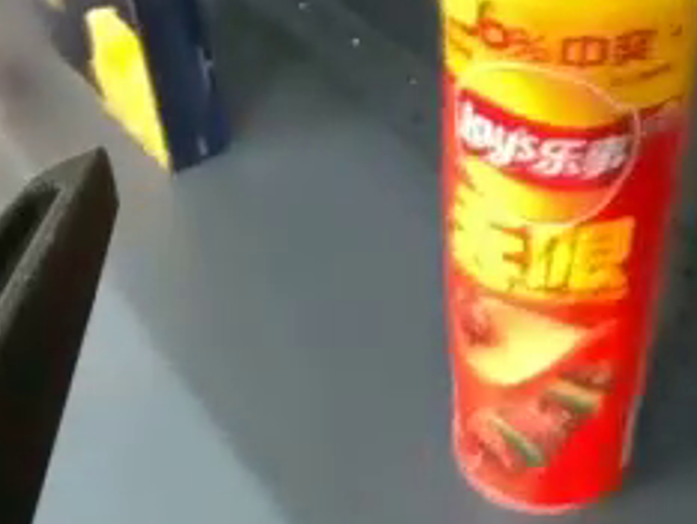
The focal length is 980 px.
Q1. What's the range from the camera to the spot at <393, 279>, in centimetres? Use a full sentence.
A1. The estimated depth of the spot at <393, 279> from the camera is 42.8 cm.

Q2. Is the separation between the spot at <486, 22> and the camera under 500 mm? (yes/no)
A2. yes

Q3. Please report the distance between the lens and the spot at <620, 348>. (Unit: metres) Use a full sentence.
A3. The camera is separated from the spot at <620, 348> by 0.292 m.

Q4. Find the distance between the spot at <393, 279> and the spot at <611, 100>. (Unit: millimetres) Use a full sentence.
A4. Going straight from the spot at <393, 279> to the spot at <611, 100> covers 213 mm.

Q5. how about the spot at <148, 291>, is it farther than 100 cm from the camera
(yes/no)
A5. no

